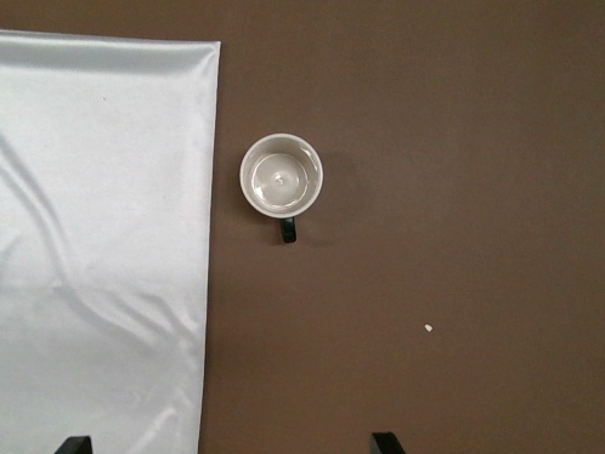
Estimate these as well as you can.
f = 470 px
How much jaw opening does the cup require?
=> about 0.100 meters
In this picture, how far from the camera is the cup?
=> about 0.616 meters
